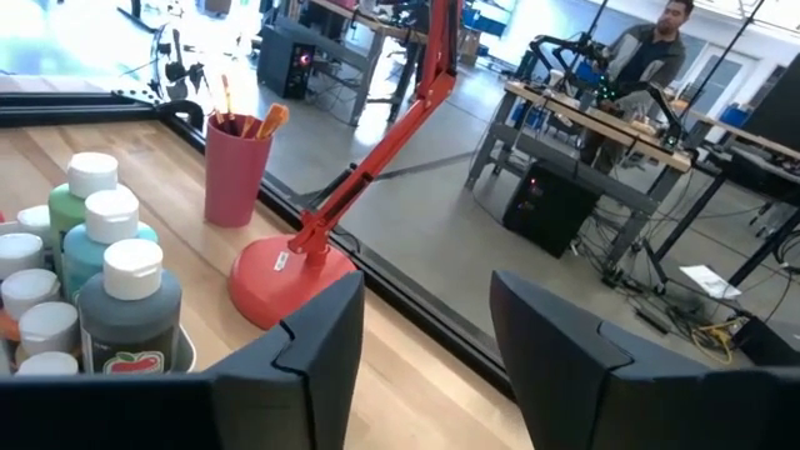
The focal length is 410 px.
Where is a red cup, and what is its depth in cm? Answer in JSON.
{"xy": [238, 155], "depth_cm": 47.2}
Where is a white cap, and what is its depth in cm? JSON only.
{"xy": [134, 255], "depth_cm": 21.5}
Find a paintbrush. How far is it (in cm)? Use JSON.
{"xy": [276, 118], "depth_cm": 46.8}
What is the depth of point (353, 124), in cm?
349.9
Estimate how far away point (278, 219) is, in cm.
57.5
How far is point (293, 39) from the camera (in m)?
3.262
